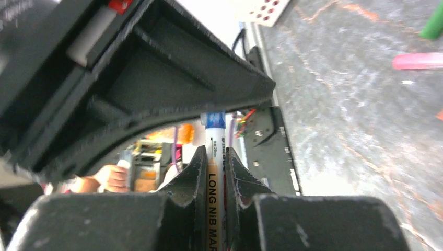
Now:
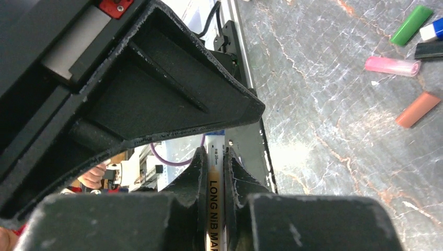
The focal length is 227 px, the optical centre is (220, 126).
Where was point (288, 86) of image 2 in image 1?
[314, 99]
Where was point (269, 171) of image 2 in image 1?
[297, 190]
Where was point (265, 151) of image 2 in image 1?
[292, 169]
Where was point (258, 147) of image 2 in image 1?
[284, 166]
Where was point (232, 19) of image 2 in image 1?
[257, 45]
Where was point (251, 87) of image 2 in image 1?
[276, 105]
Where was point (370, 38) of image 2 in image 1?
[397, 39]
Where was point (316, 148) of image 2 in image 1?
[348, 160]
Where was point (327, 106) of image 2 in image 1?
[356, 113]
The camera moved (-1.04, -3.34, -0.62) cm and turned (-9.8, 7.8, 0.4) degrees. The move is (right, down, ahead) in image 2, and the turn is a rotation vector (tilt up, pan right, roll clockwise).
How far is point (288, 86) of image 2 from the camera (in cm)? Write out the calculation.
Same point in image 1: (314, 99)
Lens distortion: small
With the camera's turn undone = (314, 99) rotated by (9.8, -7.8, -0.4) degrees = (282, 60)
Disparity in y = 60 - 86 = -26 px
Pixels from centre = 60 - 126 = -66 px
Depth = (focal length * move down - pixels from centre * move ahead) / disparity = (227 * (-3.34) - (-66) * (-0.62)) / (-26) = (-758.18 - 40.92) / (-26) = -799.1 / (-26) = 30.7 cm
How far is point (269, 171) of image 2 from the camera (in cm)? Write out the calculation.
Same point in image 1: (297, 190)
Lens distortion: small
With the camera's turn undone = (297, 190) rotated by (9.8, -7.8, -0.4) degrees = (262, 148)
Disparity in y = 148 - 171 = -23 px
Pixels from centre = 148 - 126 = 22 px
Depth = (focal length * move down - pixels from centre * move ahead) / disparity = (227 * (-3.34) - 22 * (-0.62)) / (-23) = (-758.18 - (-13.64)) / (-23) = -744.54 / (-23) = 32.4 cm
